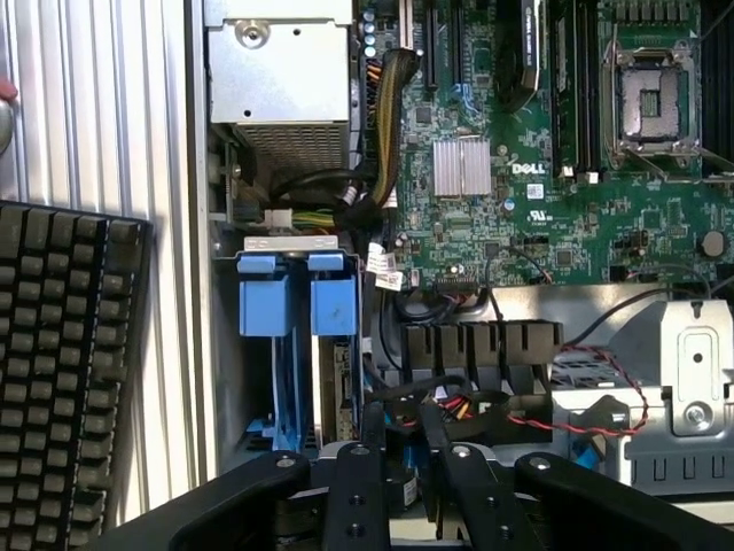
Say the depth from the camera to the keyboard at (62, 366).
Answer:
Its depth is about 339mm.
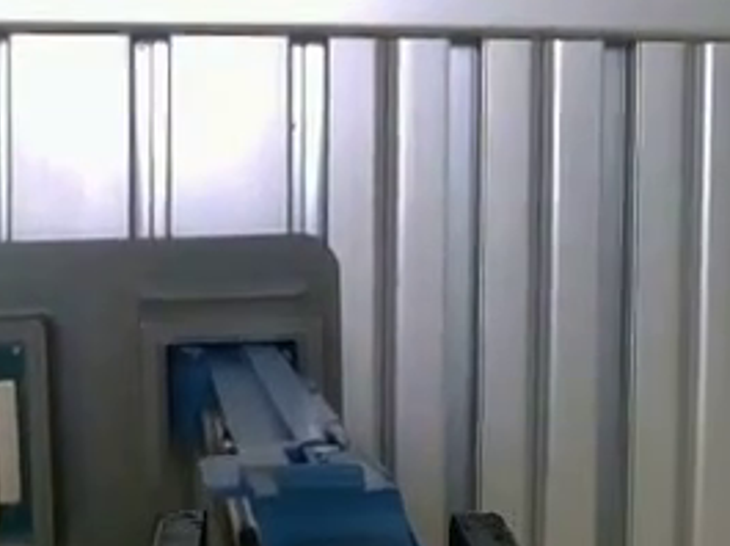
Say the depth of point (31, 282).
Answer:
Its depth is about 256mm.
